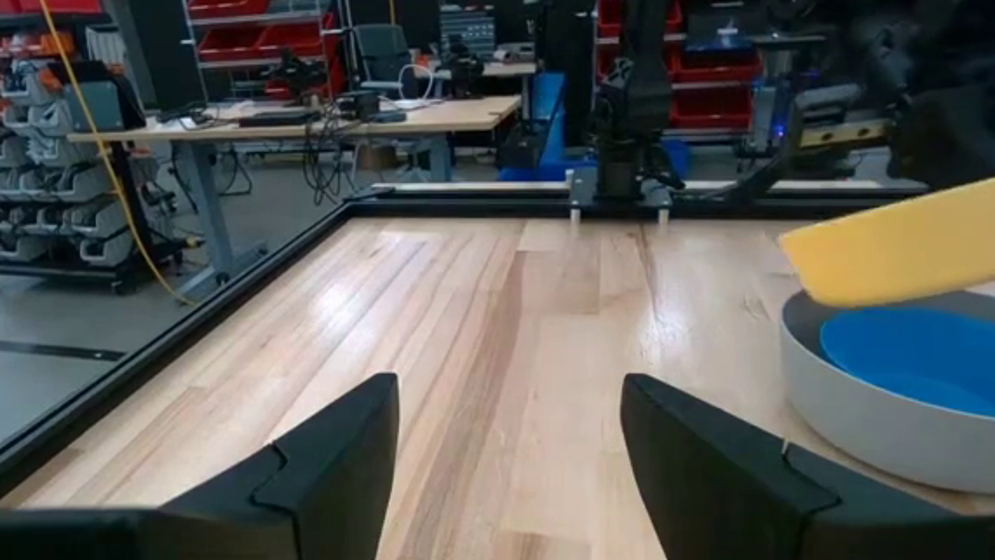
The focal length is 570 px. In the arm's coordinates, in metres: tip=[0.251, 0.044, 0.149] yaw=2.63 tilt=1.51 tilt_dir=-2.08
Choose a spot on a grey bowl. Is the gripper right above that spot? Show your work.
Grey bowl: pixel (943, 447)
Where the gripper would land: below the image
Error right in the image: about 0.218 m
Error up in the image: about 0.129 m
Image right, in the arm's axes = (cos(yaw), sin(yaw)) = (cos(2.63), sin(2.63)) = (-0.872, 0.490)
Image up, in the arm's axes = (-sin(yaw), cos(yaw)) = (-0.490, -0.872)
Move = error right * image right + error up * image up = 0.218 * (-0.872, 0.490) + 0.129 * (-0.490, -0.872) = (-0.253, -0.006) m
New position = tip + move = (0.251, 0.044) + (-0.253, -0.006) = (-0.002, 0.038) m
Distance to move = sqrt((-0.253)^2 + (-0.006)^2) = 0.253 m
Lined up (within 0.02 m)? 0.253 >= 0.02, so no
